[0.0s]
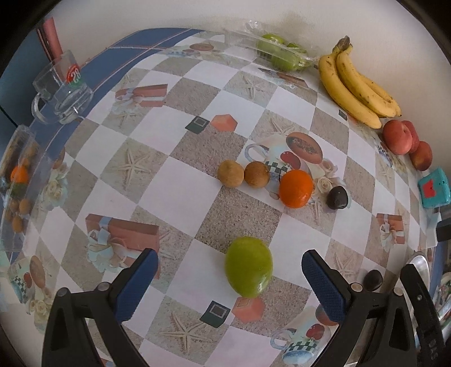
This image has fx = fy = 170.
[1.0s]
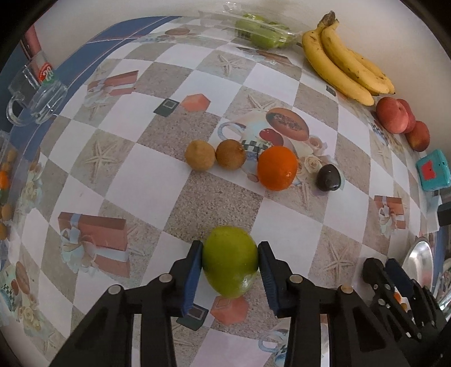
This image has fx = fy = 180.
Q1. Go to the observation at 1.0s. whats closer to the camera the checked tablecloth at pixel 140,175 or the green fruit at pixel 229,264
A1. The green fruit

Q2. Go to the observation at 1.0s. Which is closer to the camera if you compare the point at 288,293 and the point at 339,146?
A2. The point at 288,293

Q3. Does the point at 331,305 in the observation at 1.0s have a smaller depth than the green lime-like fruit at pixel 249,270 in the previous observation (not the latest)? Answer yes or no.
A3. Yes

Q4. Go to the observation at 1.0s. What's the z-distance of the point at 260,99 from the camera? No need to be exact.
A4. 19 centimetres

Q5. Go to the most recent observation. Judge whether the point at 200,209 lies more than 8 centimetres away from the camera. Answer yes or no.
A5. Yes

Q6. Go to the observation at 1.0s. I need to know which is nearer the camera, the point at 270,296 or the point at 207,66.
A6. The point at 270,296

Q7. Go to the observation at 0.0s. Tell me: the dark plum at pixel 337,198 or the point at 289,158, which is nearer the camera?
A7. The dark plum at pixel 337,198

